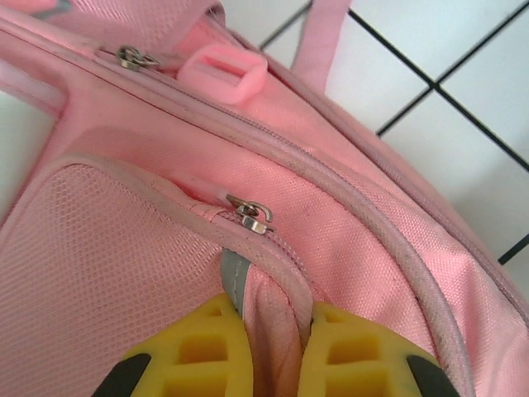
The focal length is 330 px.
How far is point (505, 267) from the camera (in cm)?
18.2
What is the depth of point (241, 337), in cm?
6.9
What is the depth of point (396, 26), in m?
0.214
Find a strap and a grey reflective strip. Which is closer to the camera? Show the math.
Strap: pixel (318, 37), depth ≈ 22.2 cm
Grey reflective strip: pixel (231, 277), depth ≈ 8.0 cm
Compare the depths: 8.0 < 22.2
Answer: grey reflective strip
